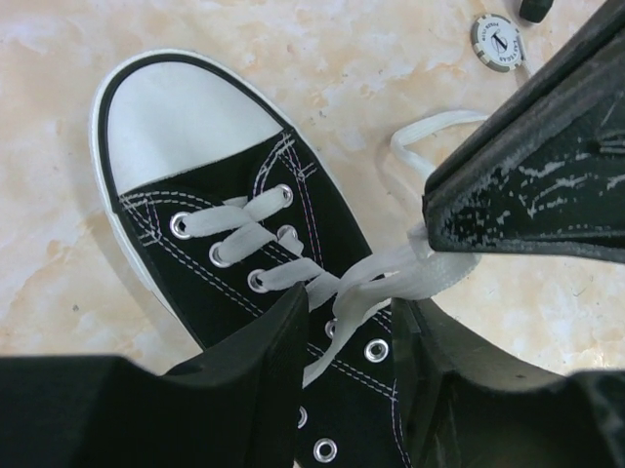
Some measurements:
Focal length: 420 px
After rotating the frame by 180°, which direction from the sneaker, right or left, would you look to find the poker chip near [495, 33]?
Left
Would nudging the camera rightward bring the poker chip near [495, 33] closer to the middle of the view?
Yes
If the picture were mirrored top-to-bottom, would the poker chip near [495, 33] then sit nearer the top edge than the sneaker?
No
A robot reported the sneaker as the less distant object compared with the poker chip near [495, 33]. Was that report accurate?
Yes
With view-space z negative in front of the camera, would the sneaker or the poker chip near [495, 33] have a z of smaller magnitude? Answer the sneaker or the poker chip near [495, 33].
The sneaker
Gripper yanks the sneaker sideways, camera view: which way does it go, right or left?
Right
